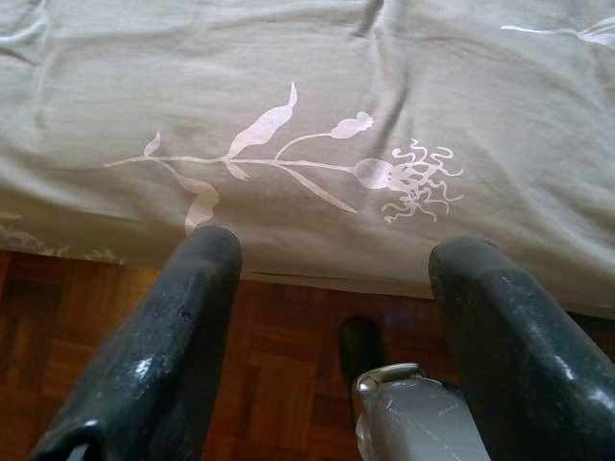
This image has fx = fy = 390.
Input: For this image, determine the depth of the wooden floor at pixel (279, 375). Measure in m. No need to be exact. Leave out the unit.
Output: 0.69
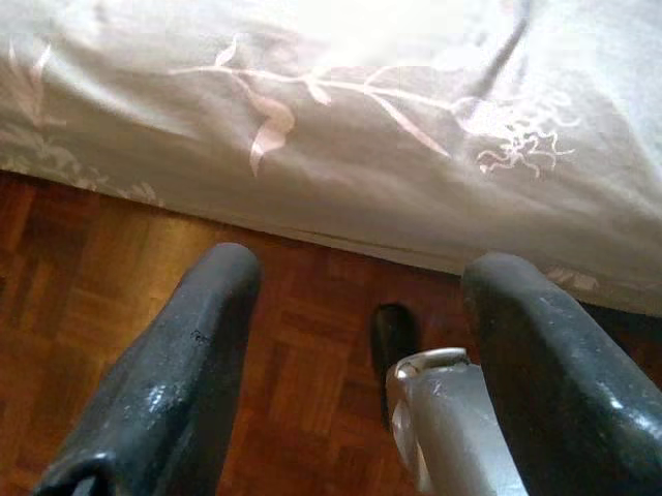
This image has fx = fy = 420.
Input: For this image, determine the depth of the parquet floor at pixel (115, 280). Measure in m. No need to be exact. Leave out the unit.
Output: 0.72
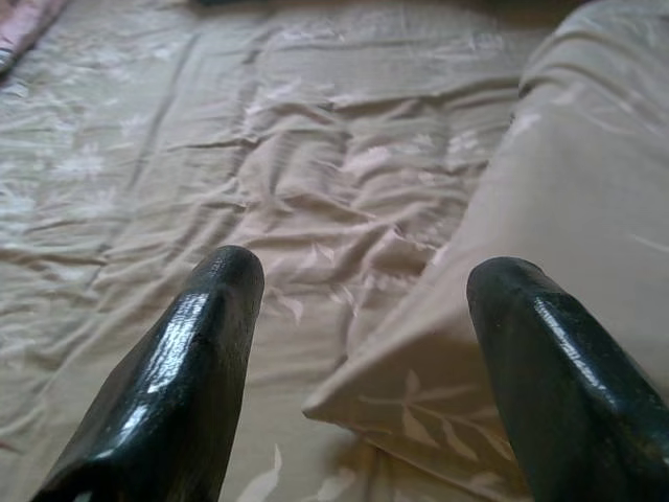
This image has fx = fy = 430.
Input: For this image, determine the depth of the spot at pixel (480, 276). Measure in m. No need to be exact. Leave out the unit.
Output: 0.10
